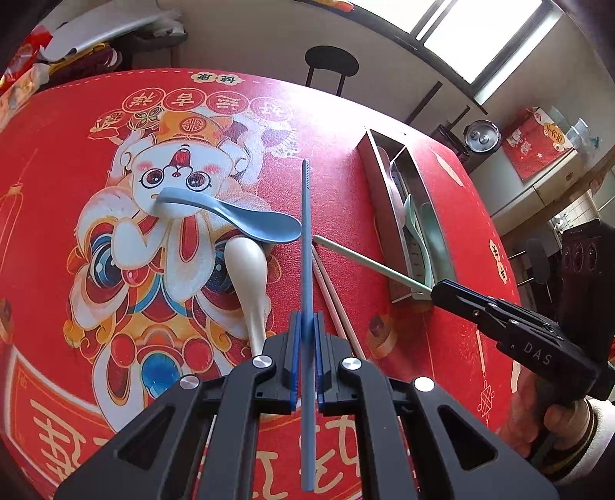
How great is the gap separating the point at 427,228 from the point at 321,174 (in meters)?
0.172

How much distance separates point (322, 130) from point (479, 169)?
1847 mm

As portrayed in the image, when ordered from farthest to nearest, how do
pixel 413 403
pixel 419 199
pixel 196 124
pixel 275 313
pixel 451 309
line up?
1. pixel 419 199
2. pixel 196 124
3. pixel 275 313
4. pixel 451 309
5. pixel 413 403

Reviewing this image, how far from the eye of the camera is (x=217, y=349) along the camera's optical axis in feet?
0.553

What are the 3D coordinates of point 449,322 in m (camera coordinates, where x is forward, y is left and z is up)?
(0.277, -0.200, -0.092)

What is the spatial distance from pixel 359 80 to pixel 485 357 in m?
1.329

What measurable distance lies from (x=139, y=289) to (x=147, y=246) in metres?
0.040

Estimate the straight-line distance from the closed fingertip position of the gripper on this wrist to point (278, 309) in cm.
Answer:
7.7

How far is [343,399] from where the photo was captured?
0.067 m

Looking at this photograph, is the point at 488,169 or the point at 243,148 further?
the point at 488,169

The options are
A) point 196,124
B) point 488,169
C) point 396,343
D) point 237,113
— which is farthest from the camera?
point 488,169

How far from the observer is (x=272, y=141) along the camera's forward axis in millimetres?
295

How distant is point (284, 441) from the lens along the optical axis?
0.152 m

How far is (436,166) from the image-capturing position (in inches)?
19.07

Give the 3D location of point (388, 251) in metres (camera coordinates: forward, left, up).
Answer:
(0.268, -0.098, 0.006)

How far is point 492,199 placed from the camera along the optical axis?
1364mm

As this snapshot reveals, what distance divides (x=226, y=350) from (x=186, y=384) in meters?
0.114

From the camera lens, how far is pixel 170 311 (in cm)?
16.6

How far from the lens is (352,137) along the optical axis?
1.244ft

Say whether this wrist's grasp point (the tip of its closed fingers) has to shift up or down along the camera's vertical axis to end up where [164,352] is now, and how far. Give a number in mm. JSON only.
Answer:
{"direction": "down", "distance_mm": 41}

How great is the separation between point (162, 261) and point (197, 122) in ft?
0.680

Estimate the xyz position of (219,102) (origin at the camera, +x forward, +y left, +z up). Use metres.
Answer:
(0.298, 0.136, 0.242)

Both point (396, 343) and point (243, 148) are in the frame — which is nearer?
point (396, 343)

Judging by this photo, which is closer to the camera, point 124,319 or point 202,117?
point 124,319

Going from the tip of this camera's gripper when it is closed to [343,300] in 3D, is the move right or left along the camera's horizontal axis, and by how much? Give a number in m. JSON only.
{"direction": "right", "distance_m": 0.038}

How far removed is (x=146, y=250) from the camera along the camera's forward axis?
177mm

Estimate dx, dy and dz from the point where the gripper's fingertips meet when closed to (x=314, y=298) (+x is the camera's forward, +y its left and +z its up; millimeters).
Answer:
(90, -9, -5)
